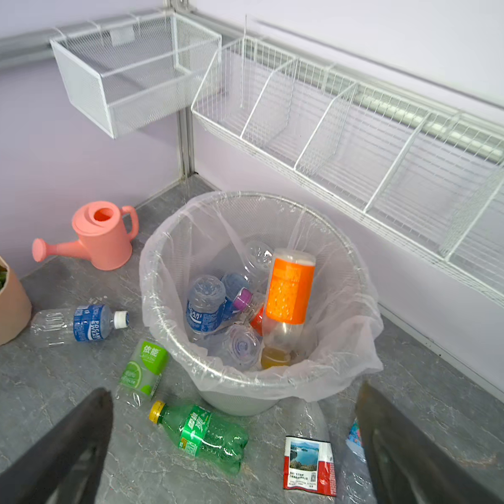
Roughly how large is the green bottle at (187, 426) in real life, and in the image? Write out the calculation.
Physical span ≈ 15.8 cm
Opposite edges: (151, 409), (243, 454)
Apparent span = √((243 − 151)² + (454 − 409)²) = 102 px
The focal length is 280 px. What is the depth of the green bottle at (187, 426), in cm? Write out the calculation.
Depth = focal length × physical span / apparent span = 280 × 15.8 / 102 = 43.4 cm
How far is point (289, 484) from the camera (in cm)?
41.9
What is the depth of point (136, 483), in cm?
43.5
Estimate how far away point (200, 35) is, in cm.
56.2
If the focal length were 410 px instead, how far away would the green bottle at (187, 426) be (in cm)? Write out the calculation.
Depth = focal length × physical span / apparent span = 410 × 15.8 / 102 = 63.5 cm
